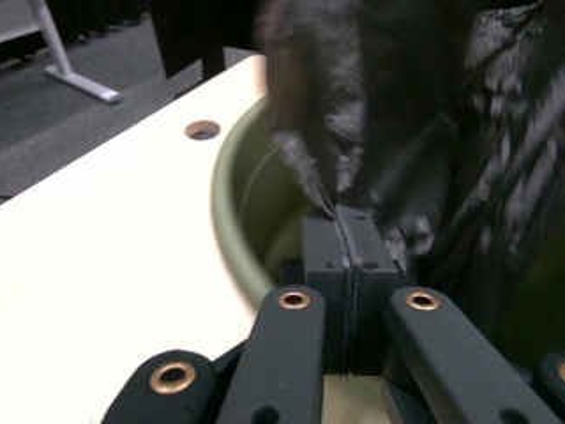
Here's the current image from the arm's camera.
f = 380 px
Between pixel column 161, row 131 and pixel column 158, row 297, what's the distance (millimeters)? 264 millimeters
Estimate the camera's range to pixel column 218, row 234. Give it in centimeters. 14.6 centimeters
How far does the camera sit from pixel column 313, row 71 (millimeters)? 133 millimeters
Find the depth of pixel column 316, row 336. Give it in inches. 2.4 inches
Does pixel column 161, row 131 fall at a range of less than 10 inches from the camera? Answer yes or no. no
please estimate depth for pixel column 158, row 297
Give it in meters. 0.351 meters
